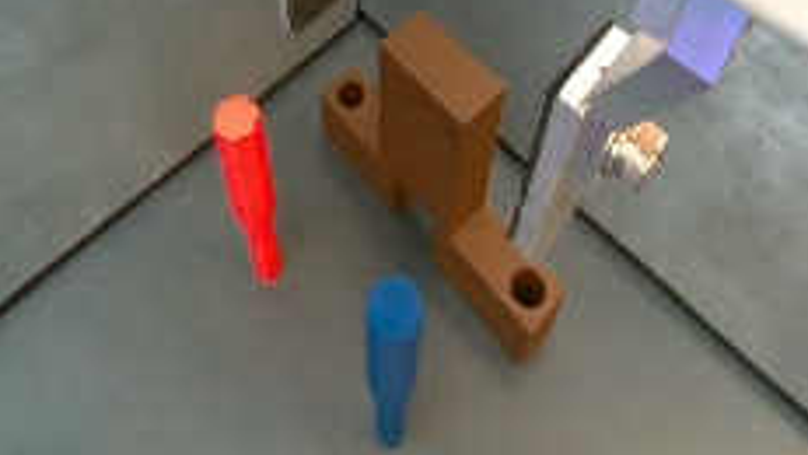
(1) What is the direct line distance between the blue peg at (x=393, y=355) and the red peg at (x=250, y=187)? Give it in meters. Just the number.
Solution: 0.105
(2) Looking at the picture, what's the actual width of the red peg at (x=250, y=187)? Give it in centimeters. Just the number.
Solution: 2.3
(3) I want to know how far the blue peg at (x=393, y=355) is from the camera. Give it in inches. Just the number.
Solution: 8.4
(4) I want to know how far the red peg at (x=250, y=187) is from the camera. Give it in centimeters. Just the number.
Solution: 27.4
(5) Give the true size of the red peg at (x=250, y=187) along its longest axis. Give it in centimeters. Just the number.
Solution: 9.9
